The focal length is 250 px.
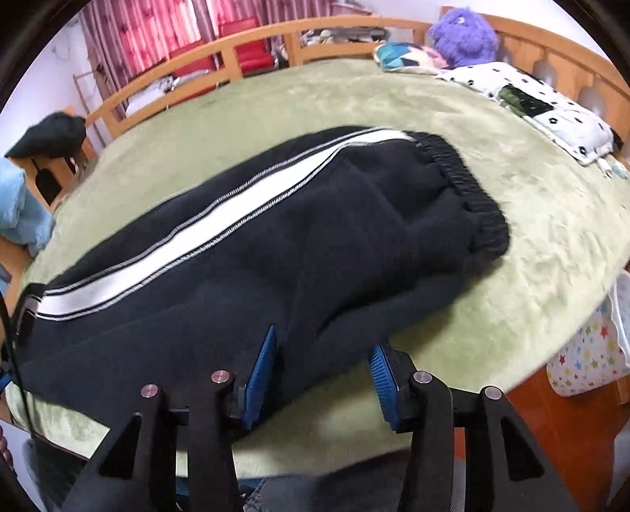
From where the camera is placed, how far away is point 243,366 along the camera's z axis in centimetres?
8.7

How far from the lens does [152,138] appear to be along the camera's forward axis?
63.2cm

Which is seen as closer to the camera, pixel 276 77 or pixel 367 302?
pixel 367 302

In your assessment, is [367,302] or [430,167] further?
[430,167]

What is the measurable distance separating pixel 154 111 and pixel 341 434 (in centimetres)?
128.6

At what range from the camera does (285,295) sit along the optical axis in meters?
0.174

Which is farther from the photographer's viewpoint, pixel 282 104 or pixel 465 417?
pixel 282 104

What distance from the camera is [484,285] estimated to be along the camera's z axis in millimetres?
171

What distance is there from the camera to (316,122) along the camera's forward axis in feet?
1.388

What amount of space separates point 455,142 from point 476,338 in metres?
0.316

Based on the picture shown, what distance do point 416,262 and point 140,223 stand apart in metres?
0.314

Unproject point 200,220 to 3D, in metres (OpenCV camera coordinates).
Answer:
(-0.121, -0.038, 0.239)

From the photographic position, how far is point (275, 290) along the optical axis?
0.178m

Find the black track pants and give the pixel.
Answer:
[245,251]

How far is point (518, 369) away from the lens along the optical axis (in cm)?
12.5

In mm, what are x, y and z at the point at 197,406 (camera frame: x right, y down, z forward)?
(-38, 47, 60)

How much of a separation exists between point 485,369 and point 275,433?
157mm

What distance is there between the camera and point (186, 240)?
0.231m
